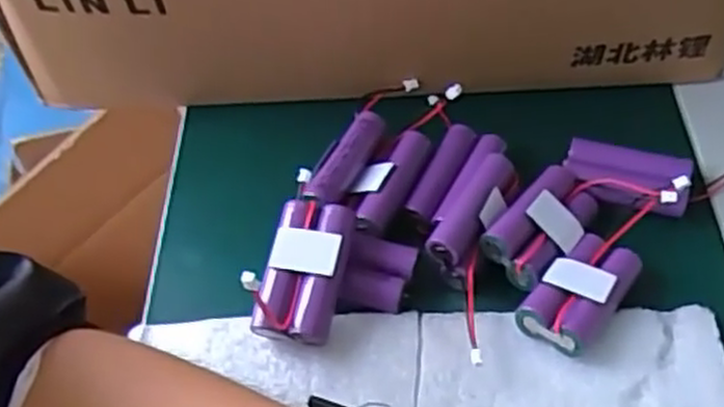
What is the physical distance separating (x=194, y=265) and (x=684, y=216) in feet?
0.85

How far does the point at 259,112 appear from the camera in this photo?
493mm

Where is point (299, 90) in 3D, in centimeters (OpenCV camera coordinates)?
(-3.6, -6.6, 48.0)

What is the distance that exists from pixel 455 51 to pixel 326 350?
7.27 inches

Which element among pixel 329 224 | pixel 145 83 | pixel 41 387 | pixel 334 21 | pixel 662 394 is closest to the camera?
pixel 41 387

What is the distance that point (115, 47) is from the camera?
17.75 inches

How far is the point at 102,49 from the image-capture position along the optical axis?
0.45m

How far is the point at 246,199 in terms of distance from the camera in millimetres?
448

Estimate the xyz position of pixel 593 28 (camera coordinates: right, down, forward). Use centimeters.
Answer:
(12.7, -9.6, 43.9)

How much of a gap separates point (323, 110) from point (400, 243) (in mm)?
126

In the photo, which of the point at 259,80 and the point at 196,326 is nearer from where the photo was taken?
the point at 196,326

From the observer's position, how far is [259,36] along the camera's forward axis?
1.439 feet

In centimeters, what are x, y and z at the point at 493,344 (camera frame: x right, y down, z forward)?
(6.2, 6.6, 37.2)

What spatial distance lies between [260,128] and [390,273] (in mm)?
143

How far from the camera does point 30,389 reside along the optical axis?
0.30 m

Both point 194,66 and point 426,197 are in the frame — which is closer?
point 426,197

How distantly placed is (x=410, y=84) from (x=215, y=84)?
113 millimetres

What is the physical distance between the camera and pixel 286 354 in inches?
14.72

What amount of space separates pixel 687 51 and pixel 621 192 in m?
0.11

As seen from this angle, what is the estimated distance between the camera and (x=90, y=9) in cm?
42.8

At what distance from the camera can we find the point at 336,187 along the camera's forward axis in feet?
1.38

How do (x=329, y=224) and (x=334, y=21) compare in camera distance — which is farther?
(x=334, y=21)

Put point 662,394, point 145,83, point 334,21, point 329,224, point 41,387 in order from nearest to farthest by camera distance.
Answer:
point 41,387 < point 662,394 < point 329,224 < point 334,21 < point 145,83
